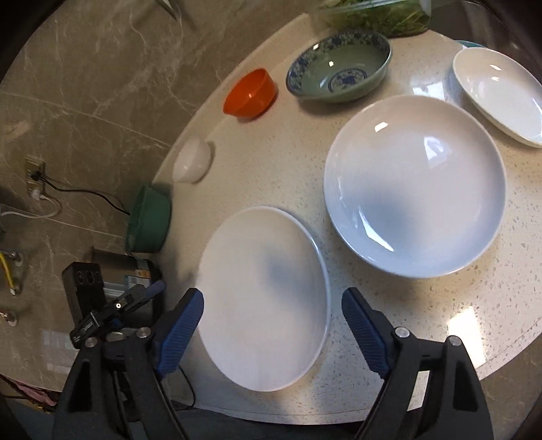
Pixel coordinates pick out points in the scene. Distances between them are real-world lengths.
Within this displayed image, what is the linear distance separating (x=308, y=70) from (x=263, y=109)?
0.113 meters

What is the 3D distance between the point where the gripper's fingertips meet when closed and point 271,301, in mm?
113

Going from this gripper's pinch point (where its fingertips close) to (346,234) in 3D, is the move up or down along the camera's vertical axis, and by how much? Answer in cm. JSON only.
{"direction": "up", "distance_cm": 3.4}

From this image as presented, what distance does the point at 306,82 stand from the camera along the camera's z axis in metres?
0.235

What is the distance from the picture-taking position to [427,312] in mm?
126

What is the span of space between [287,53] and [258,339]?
538 millimetres

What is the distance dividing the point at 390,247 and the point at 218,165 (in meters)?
0.349

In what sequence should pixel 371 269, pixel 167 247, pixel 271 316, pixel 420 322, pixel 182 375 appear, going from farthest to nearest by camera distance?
pixel 167 247 > pixel 182 375 > pixel 271 316 > pixel 371 269 > pixel 420 322

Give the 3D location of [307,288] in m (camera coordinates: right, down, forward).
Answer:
(0.034, 0.055, 0.193)

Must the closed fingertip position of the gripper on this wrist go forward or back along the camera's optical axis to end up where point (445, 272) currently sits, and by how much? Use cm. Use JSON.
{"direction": "back", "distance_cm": 2.5}

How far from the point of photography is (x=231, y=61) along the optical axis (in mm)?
335

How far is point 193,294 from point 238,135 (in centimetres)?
35.7

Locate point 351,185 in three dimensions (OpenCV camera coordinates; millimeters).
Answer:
(78, -46, 191)

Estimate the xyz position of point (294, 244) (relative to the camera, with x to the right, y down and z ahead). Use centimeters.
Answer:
(2.3, 1.3, 21.2)

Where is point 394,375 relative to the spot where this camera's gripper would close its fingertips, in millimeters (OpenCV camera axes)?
(38, 9, -84)

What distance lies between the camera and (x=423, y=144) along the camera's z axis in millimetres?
150

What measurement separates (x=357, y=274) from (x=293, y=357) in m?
0.102

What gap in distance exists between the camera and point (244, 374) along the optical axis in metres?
0.209

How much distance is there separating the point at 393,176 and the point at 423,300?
117 mm

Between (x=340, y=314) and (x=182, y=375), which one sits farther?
(x=182, y=375)

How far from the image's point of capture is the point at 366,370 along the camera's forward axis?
0.471 feet

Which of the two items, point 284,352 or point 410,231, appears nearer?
point 410,231

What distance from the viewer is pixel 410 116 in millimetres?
157

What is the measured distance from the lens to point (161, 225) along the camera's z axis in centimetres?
49.2

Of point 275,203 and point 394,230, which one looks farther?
point 275,203

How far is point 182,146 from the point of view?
0.472 m

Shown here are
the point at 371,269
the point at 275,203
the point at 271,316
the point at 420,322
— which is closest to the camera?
the point at 420,322
